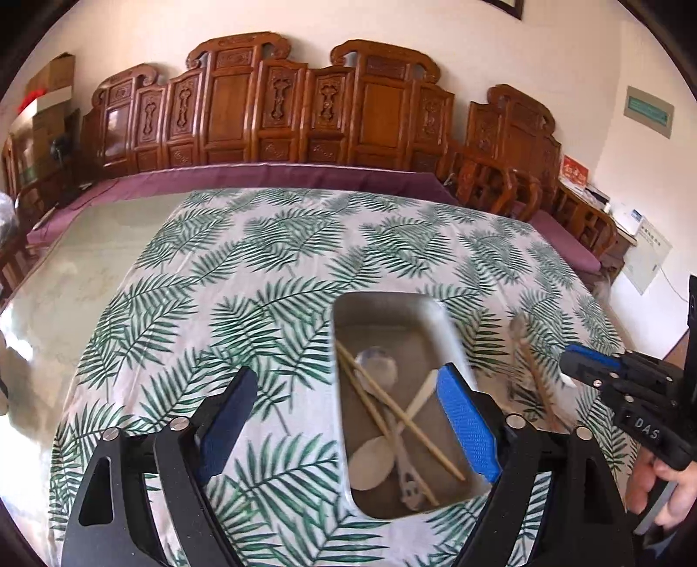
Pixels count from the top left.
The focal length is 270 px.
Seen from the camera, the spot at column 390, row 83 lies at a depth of 92 centimetres.
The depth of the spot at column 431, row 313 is 28 centimetres.
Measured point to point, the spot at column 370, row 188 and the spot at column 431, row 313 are 75 centimetres apart.
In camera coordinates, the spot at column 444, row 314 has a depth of 27 centimetres.
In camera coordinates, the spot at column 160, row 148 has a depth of 93 centimetres.
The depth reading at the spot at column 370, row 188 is 92 centimetres.
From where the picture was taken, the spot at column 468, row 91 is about 96 centimetres away.
